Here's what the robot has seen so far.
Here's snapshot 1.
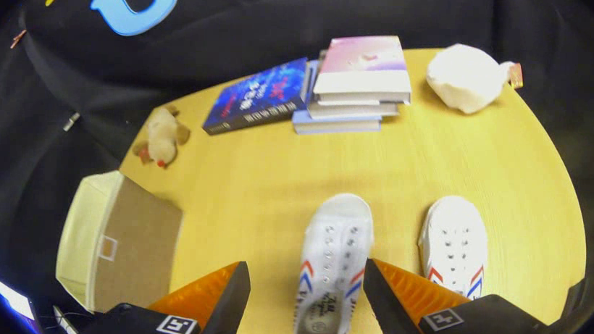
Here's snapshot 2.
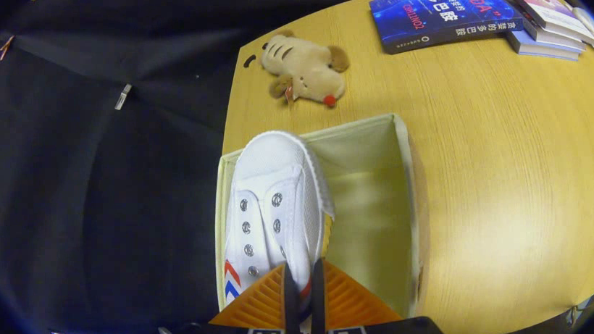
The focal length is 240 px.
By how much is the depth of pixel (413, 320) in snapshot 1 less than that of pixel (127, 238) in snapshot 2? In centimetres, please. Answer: 54.5 cm.
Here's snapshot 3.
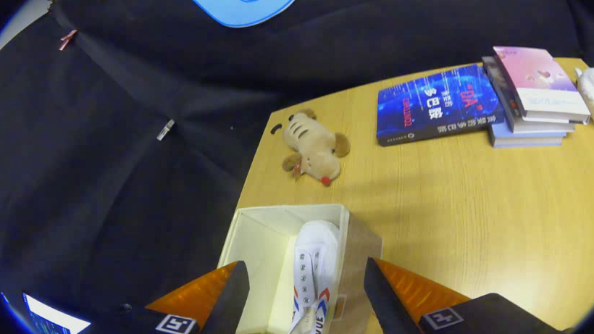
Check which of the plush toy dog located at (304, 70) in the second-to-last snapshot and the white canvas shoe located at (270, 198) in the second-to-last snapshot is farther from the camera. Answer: The plush toy dog.
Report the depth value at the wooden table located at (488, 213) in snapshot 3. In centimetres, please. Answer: 28.0 cm.
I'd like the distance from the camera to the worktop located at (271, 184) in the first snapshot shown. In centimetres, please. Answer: 40.8 cm.
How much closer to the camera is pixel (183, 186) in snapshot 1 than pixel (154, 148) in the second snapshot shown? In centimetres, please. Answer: 25.1 cm.
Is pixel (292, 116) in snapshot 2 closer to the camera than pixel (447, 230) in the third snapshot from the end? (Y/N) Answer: N.
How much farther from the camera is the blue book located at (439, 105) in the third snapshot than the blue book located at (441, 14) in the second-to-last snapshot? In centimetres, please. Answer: 14.3 cm.
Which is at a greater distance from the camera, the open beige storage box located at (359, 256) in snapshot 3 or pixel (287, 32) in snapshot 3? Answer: Pixel (287, 32) in snapshot 3.
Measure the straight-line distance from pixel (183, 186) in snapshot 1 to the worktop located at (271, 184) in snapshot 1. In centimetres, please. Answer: 22.0 cm.
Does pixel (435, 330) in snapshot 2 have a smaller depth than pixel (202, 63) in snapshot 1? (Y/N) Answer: Y.
